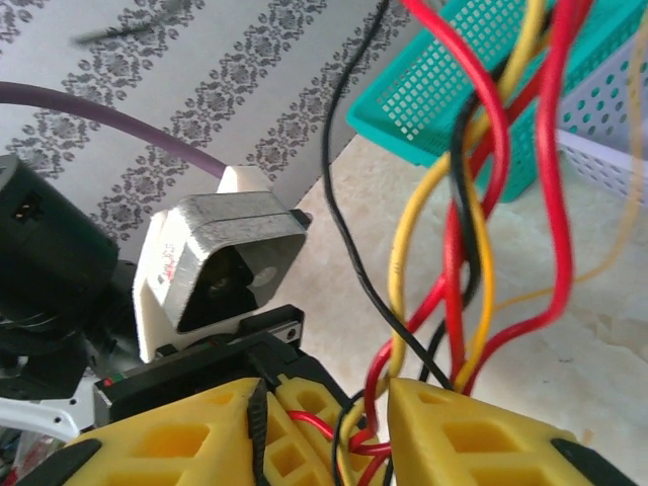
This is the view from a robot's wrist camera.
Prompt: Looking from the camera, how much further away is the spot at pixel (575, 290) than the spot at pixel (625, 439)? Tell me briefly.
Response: Estimated 7.0 cm.

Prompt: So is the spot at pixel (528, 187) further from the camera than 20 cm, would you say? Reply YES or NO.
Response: YES

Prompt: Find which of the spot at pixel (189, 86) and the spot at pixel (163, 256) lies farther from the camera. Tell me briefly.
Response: Probably the spot at pixel (189, 86).

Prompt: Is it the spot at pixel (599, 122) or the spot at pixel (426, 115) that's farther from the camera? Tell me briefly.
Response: The spot at pixel (426, 115) is the farther one.

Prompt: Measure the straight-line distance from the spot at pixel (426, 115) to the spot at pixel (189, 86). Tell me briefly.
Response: About 36.7 cm.

